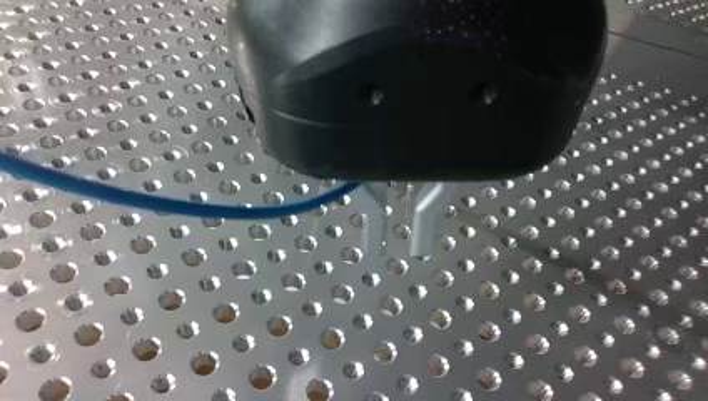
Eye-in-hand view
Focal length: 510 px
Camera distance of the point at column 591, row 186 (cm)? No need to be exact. 27 cm
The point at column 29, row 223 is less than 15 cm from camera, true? no
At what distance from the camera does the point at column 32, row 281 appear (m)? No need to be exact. 0.18 m
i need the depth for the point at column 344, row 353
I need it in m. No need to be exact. 0.18 m
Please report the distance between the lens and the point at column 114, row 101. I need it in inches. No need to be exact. 10 in
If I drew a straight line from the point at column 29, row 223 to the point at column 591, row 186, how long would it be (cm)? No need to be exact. 26 cm
